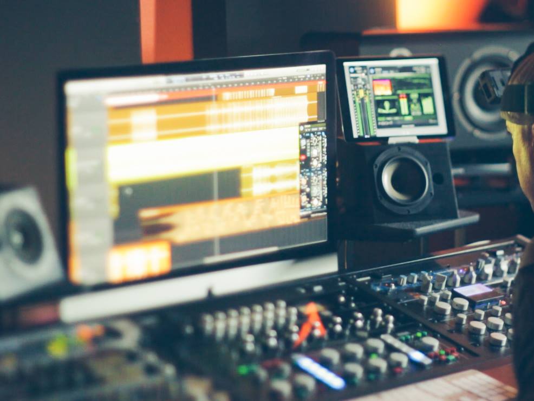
Question: how wide the black speaker near (462,72) is?
Answer: 0.40 metres

Question: Please tell me the depth of the speaker stand as seen from the camera.
Answer: 2.19 metres

Question: Report the longest visible dimension of the speaker cone near (474,96).
Answer: 0.20 metres

